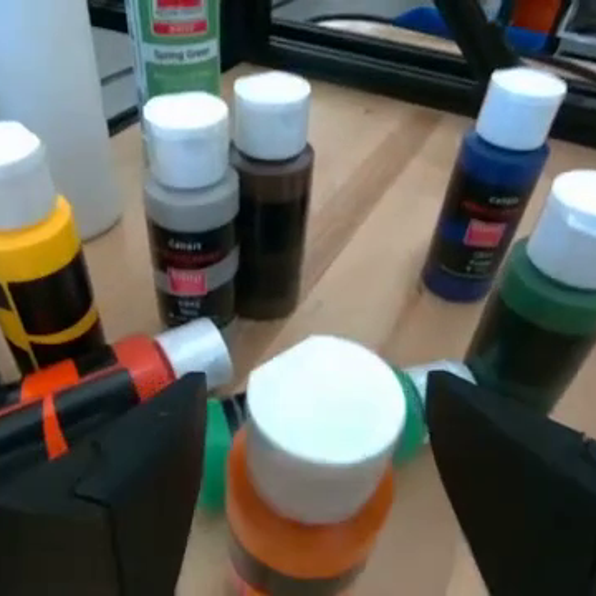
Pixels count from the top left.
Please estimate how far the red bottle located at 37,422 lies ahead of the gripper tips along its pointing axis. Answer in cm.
4.2 centimeters.
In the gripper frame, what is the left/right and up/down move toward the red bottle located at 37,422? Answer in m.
Left: 0.079 meters, down: 0.035 meters.
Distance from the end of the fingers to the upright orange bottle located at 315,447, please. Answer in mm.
28 millimeters.
